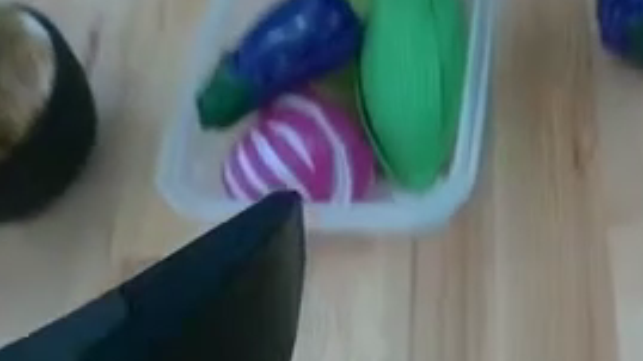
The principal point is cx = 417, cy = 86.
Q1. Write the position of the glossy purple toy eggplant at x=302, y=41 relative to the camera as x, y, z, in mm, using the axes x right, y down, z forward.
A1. (-45, -18, 299)

